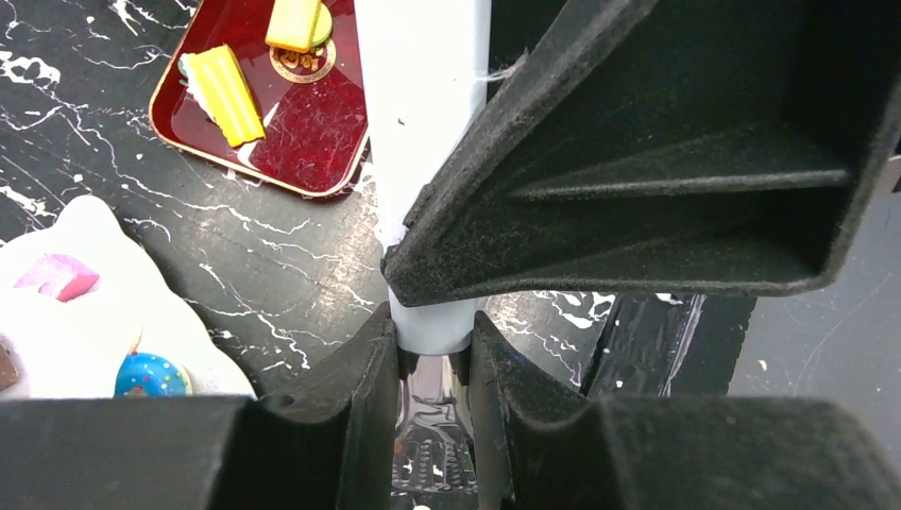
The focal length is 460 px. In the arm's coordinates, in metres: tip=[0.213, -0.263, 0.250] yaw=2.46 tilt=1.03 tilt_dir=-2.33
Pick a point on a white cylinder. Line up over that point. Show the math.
White cylinder: at (423, 39)
Where the gripper would land: (434, 314)
Error right in the image ≈ -0.013 m
Error up in the image ≈ 0.040 m
Image right, in the arm's axes = (cos(yaw), sin(yaw)) = (cos(2.46), sin(2.46)) = (-0.777, 0.630)
Image up, in the arm's axes = (-sin(yaw), cos(yaw)) = (-0.630, -0.777)
Move = error right · image right + error up · image up = -0.013 · (-0.777, 0.630) + 0.040 · (-0.630, -0.777) = (-0.015, -0.039) m
New position = tip + move = (0.213, -0.263) + (-0.015, -0.039) = (0.198, -0.302) m
Distance to move = √((-0.015)² + (-0.039)²) = 0.042 m
Lined up before moving (within 0.02 m)? 0.042 ≥ 0.02, so no
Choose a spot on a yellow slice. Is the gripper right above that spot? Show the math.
Yellow slice: at (217, 84)
Where the gripper would land: (434, 314)
Error right in the image ≈ -0.146 m
Error up in the image ≈ 0.179 m
Image right, in the arm's axes = (cos(yaw), sin(yaw)) = (cos(2.46), sin(2.46)) = (-0.777, 0.630)
Image up, in the arm's axes = (-sin(yaw), cos(yaw)) = (-0.630, -0.777)
Move = error right · image right + error up · image up = -0.146 · (-0.777, 0.630) + 0.179 · (-0.630, -0.777) = (0.001, -0.231) m
New position = tip + move = (0.213, -0.263) + (0.001, -0.231) = (0.214, -0.494) m
Distance to move = √(0.001² + (-0.231)²) = 0.231 m
Lined up (within 0.02 m)? 0.231 ≥ 0.02, so no
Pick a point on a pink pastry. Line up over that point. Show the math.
Pink pastry: at (64, 278)
Where the gripper would land: (434, 314)
Error right in the image ≈ -0.239 m
Error up in the image ≈ 0.028 m
Image right, in the arm's axes = (cos(yaw), sin(yaw)) = (cos(2.46), sin(2.46)) = (-0.777, 0.630)
Image up, in the arm's axes = (-sin(yaw), cos(yaw)) = (-0.630, -0.777)
Move = error right · image right + error up · image up = -0.239 · (-0.777, 0.630) + 0.028 · (-0.630, -0.777) = (0.168, -0.172) m
New position = tip + move = (0.213, -0.263) + (0.168, -0.172) = (0.381, -0.435) m
Distance to move = √(0.168² + (-0.172)²) = 0.240 m
Lined up before moving (within 0.02 m)? 0.240 ≥ 0.02, so no
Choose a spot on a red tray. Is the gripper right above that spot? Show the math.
Red tray: at (305, 85)
Where the gripper would land: (434, 314)
Error right in the image ≈ -0.086 m
Error up in the image ≈ 0.199 m
Image right, in the arm's axes = (cos(yaw), sin(yaw)) = (cos(2.46), sin(2.46)) = (-0.777, 0.630)
Image up, in the arm's axes = (-sin(yaw), cos(yaw)) = (-0.630, -0.777)
Move = error right · image right + error up · image up = -0.086 · (-0.777, 0.630) + 0.199 · (-0.630, -0.777) = (-0.059, -0.209) m
New position = tip + move = (0.213, -0.263) + (-0.059, -0.209) = (0.154, -0.472) m
Distance to move = √((-0.059)² + (-0.209)²) = 0.217 m
Lined up (within 0.02 m)? 0.217 ≥ 0.02, so no
